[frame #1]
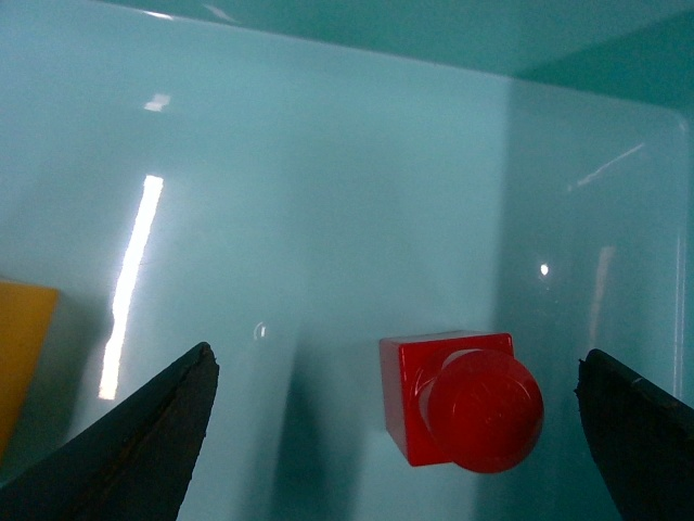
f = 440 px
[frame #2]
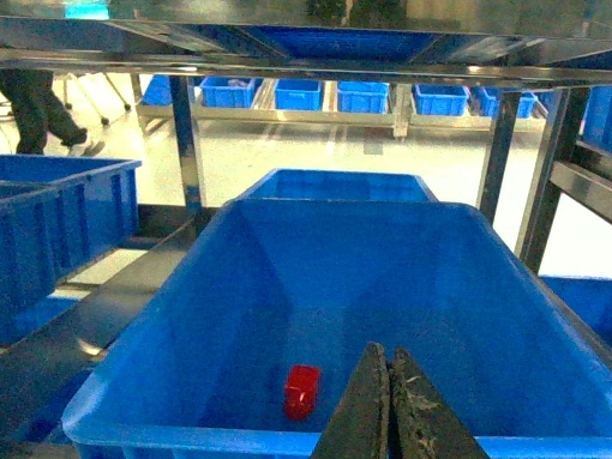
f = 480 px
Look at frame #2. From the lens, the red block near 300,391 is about 46.7 centimetres away.
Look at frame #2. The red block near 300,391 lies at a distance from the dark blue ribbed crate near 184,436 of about 23.2 centimetres.
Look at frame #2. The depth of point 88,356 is 65.2 centimetres.
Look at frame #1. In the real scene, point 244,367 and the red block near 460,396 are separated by 7.7 centimetres, point to point.
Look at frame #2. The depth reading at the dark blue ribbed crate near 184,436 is 24.8 centimetres.
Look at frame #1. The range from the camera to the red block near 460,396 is 9.2 centimetres.
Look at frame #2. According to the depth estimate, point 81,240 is 89.8 centimetres from the camera.
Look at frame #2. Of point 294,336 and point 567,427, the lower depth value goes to point 567,427.
